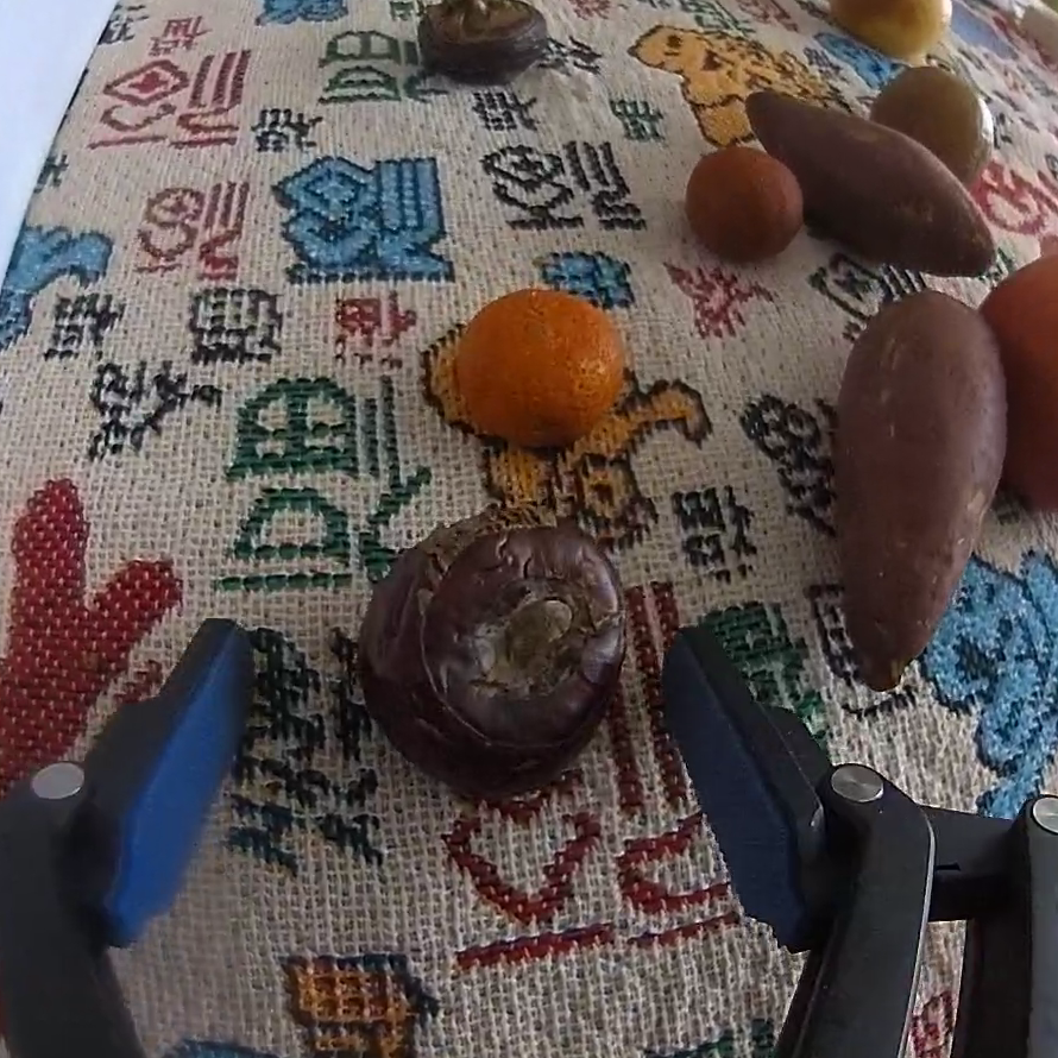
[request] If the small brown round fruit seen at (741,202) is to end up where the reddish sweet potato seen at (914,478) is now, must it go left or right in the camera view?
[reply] Right
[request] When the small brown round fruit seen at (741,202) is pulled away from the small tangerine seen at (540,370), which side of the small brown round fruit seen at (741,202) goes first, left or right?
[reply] Right
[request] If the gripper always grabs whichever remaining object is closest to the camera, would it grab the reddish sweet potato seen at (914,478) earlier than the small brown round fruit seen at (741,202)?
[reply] Yes
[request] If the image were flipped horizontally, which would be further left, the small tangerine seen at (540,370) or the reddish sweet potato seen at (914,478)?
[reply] The reddish sweet potato
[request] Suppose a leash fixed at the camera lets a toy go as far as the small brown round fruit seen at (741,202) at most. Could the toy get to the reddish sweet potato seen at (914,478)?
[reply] Yes
